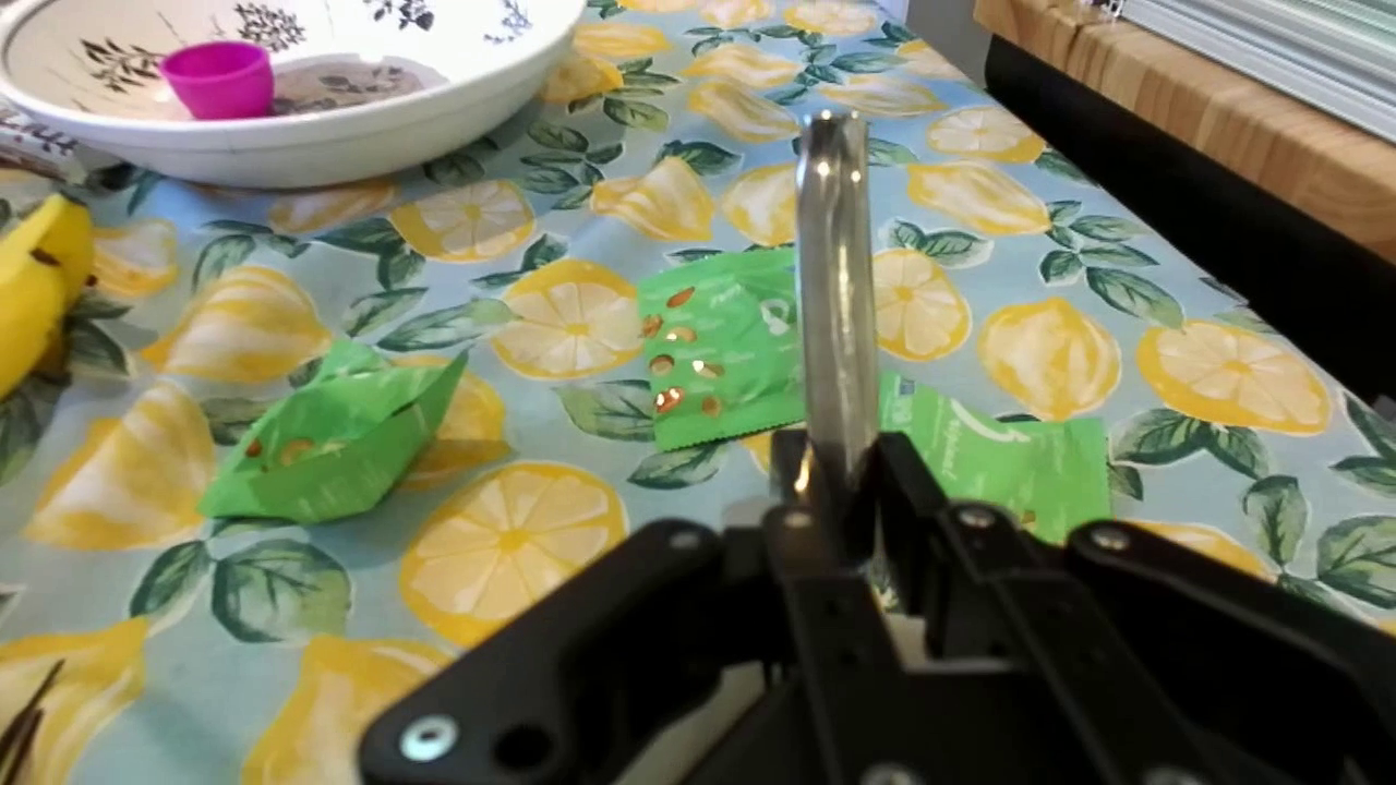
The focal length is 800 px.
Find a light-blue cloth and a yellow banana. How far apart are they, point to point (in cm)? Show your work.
Light-blue cloth: at (524, 533), depth ≈ 29.0 cm
Yellow banana: at (35, 294), depth ≈ 30.6 cm
Difference across the image ≈ 21.0 cm
Depth difference = 30.6 − 29.0 = 1.6 cm
Total distance = √(difference across the image² + depth difference²) = √(21.0² + 1.6²) = 21.1 cm
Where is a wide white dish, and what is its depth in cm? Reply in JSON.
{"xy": [327, 154], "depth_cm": 39.3}
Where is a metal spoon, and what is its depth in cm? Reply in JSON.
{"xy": [835, 274], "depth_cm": 16.2}
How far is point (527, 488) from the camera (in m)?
0.305
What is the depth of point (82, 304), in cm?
36.1
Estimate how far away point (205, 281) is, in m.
0.370
